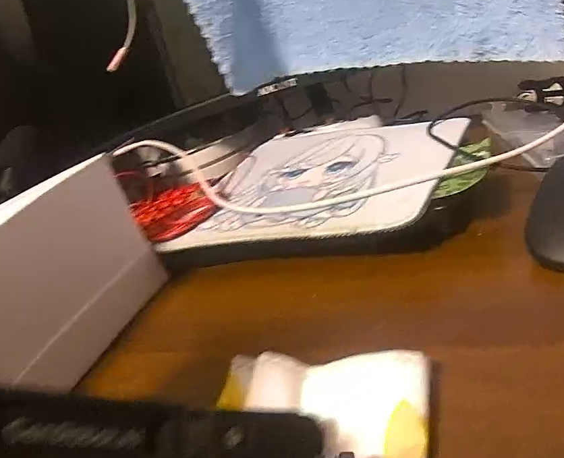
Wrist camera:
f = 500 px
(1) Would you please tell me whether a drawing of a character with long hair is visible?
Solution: Yes, a drawing of a character with long hair is visible.
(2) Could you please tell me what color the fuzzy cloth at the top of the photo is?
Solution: The fuzzy cloth is light blue.
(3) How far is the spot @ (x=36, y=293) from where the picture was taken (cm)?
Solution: 28.1
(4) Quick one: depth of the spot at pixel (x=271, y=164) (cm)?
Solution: 43.1
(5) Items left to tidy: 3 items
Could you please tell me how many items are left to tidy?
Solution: There are 3 items left to tidy.
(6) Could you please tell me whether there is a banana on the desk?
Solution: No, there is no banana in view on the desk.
